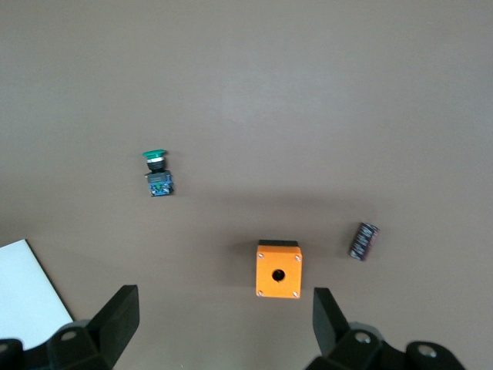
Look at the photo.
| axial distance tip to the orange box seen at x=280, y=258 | 313 mm |
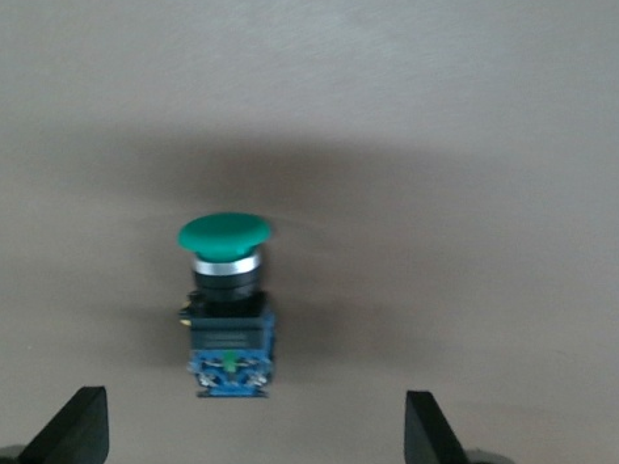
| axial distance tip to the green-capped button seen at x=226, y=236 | 58 mm |
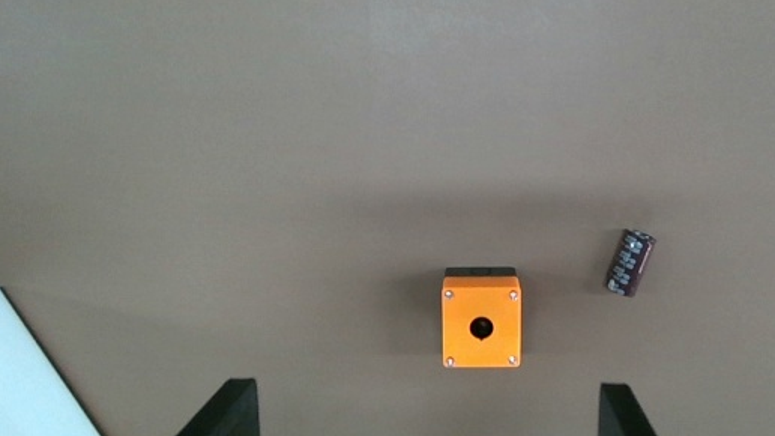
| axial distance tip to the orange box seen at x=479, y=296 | 361 mm |
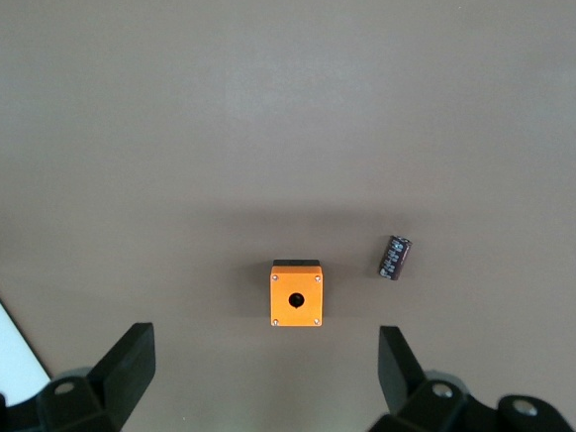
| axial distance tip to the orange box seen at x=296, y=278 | 360 mm |
